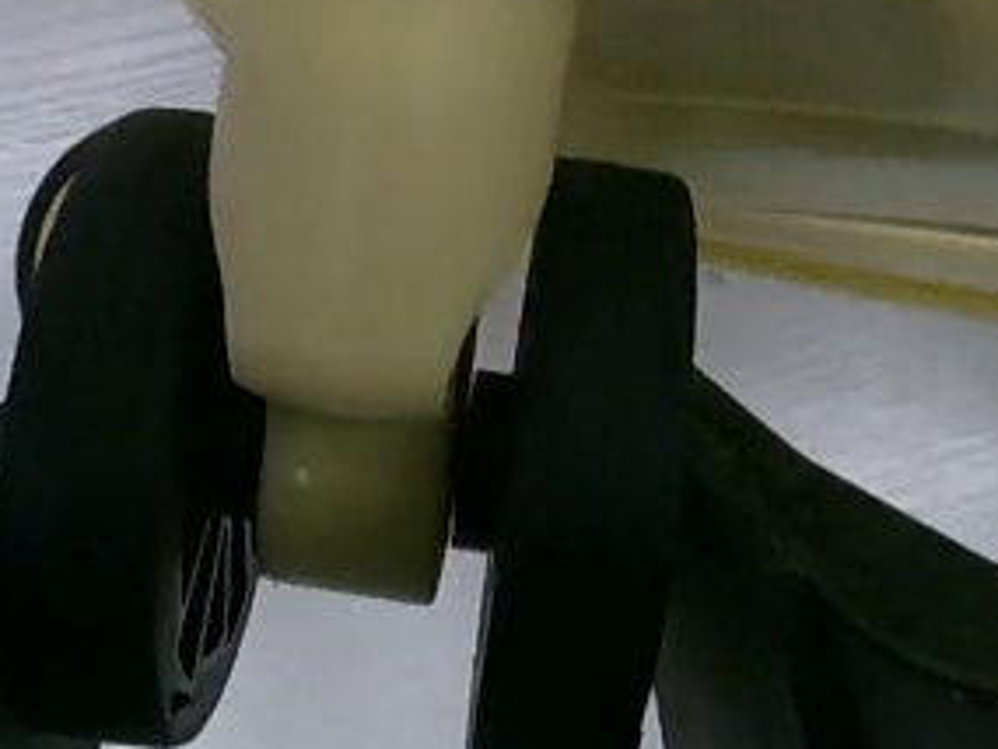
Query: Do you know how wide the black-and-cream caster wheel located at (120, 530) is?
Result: Approx. 2.0 cm
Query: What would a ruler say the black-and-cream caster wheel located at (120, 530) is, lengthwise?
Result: Approx. 4.7 cm
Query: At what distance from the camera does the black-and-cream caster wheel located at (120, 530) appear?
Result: Approx. 9.4 cm
